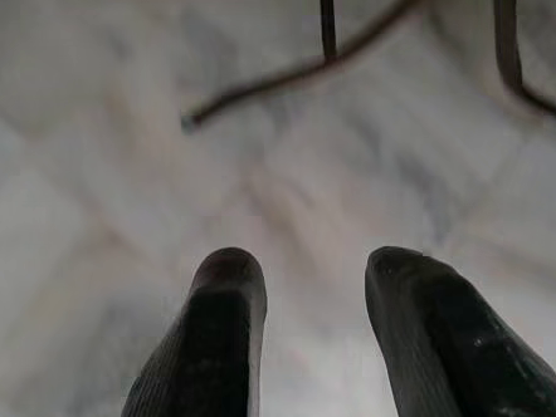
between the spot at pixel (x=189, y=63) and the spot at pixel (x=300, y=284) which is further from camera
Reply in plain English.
The spot at pixel (x=189, y=63), it's more distant.
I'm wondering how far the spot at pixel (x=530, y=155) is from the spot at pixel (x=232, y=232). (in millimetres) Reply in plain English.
About 505 mm apart.
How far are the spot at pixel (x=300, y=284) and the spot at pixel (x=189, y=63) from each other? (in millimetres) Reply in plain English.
411 mm
